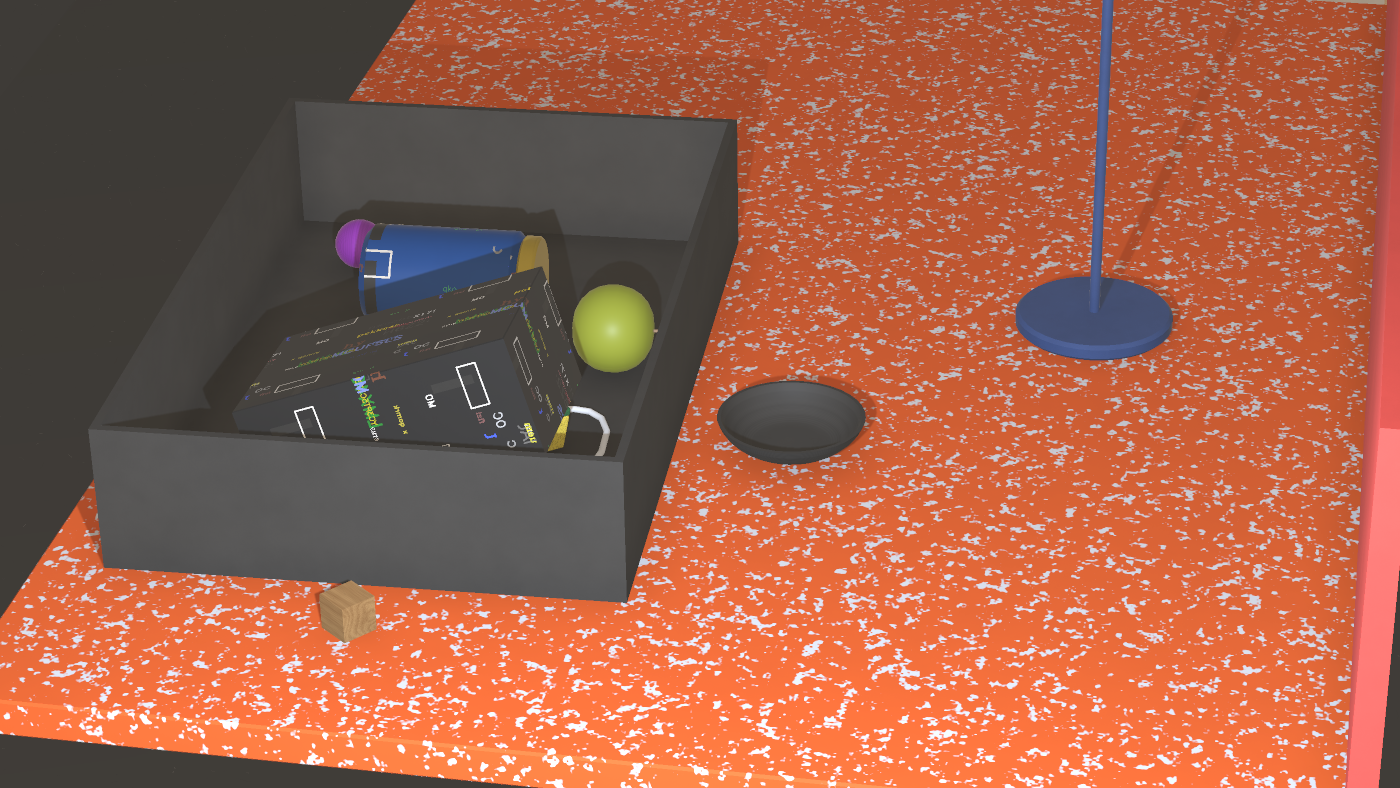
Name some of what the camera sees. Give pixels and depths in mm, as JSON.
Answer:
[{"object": "bowl", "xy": [791, 421], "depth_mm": 2836}, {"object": "block", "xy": [348, 611], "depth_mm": 2557}]

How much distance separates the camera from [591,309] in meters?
2.878

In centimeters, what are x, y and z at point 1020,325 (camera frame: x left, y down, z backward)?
(-26.9, -5.7, -296.3)

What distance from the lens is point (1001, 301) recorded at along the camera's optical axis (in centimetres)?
302.3

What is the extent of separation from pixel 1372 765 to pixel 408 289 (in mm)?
988

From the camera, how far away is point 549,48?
11.529 feet

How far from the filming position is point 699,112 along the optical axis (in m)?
3.374

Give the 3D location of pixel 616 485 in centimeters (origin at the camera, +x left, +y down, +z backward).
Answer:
(6.1, 6.6, -256.1)

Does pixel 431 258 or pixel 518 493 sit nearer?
pixel 518 493

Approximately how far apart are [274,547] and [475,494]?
166 mm

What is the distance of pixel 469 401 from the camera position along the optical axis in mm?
2604

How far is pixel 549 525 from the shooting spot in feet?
8.486

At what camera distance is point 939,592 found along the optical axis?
261.6 cm

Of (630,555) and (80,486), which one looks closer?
(630,555)

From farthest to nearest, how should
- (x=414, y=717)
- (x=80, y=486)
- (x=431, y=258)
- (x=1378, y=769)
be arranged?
(x=80, y=486), (x=431, y=258), (x=414, y=717), (x=1378, y=769)

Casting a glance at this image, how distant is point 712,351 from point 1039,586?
0.446 metres

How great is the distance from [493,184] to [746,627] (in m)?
0.690

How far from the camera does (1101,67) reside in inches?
112.80
